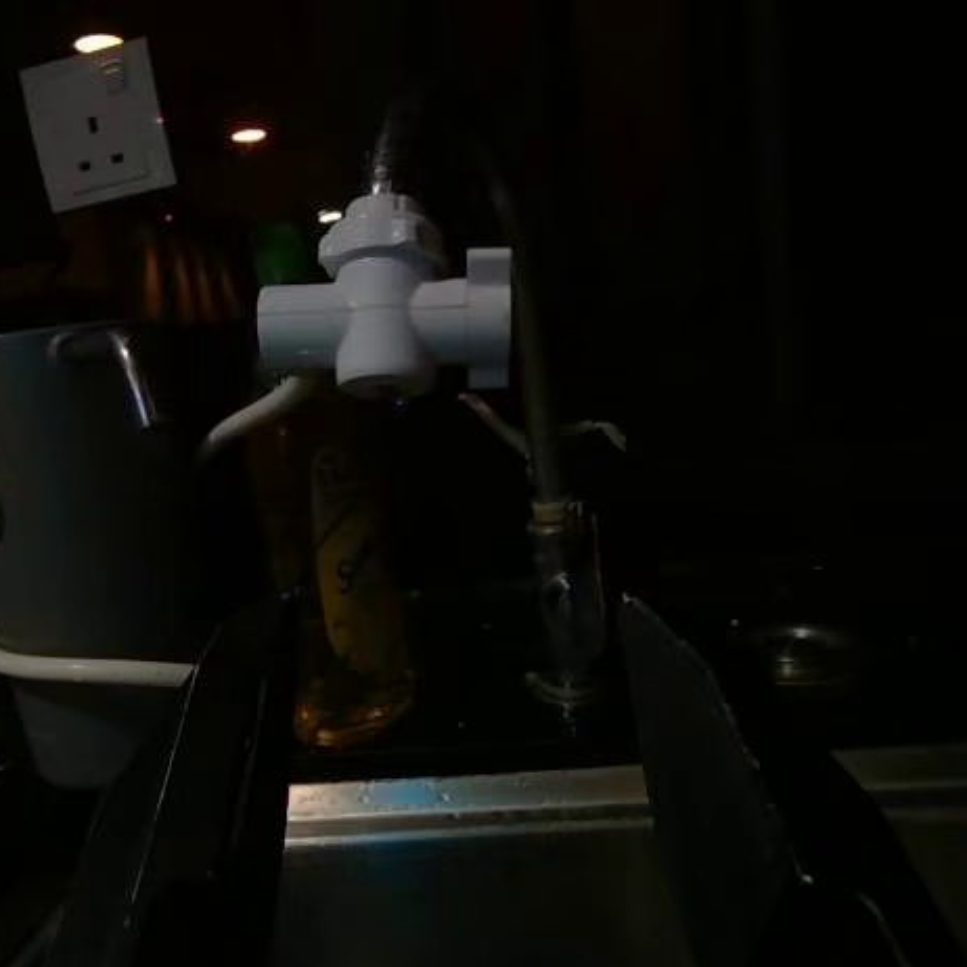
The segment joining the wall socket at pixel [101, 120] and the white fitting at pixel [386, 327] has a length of 33.3 cm.
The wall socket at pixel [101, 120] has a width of 8.2 cm.
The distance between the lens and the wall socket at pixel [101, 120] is 50.0 cm.
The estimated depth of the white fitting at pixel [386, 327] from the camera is 26.5 cm.
